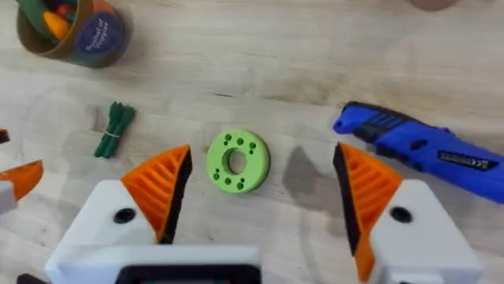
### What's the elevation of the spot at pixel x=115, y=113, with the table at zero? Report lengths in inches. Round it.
It's 1 inch up.

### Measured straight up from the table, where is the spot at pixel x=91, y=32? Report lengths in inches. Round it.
It's 3 inches up.

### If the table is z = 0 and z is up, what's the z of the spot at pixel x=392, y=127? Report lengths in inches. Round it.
Its height is 2 inches.

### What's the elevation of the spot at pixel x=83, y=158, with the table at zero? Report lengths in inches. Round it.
Its height is 0 inches.

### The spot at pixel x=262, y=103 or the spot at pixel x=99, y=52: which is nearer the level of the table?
The spot at pixel x=262, y=103 is lower.

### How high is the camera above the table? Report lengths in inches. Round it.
It's 15 inches up.

